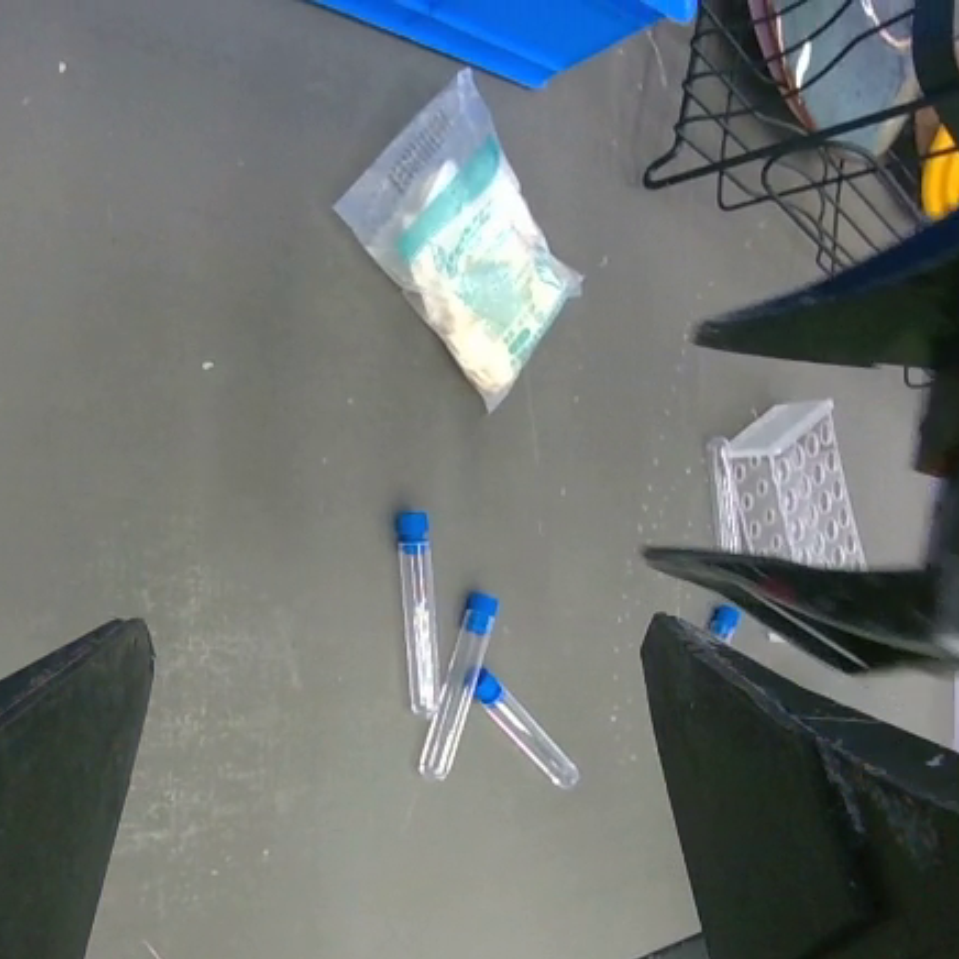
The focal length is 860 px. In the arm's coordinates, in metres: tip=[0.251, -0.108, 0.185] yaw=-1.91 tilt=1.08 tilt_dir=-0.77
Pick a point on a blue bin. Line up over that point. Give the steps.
Blue bin: at (524, 42)
Where the gripper would land: (81, 613)
Offset right in the image ≈ 0.173 m
Offset up in the image ≈ 0.245 m
Image right, in the arm's axes = (cos(yaw), sin(yaw)) = (cos(-1.91), sin(-1.91)) = (-0.333, -0.943)
Image up, in the arm's axes = (-sin(yaw), cos(yaw)) = (0.943, -0.333)
Move = offset right × image right + offset up × image up = 0.173 × (-0.333, -0.943) + 0.245 × (0.943, -0.333) = (0.173, -0.245) m
Target = tip + move = (0.251, -0.108) + (0.173, -0.245) = (0.424, -0.353) m
Distance to move = √(0.173² + (-0.245)²) = 0.300 m
Lined up already (within 0.02 m)? 0.300 ≥ 0.02, so no
